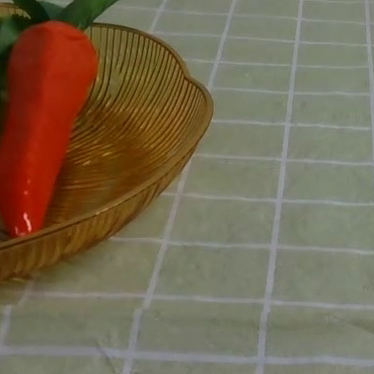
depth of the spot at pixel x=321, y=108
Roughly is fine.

21 inches

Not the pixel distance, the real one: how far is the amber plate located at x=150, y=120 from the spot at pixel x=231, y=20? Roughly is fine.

8 inches

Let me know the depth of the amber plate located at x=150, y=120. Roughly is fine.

18 inches

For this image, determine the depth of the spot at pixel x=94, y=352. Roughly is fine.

14 inches

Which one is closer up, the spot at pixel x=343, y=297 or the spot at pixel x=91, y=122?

The spot at pixel x=343, y=297

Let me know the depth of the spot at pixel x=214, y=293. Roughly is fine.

15 inches

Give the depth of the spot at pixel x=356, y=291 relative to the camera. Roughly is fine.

15 inches

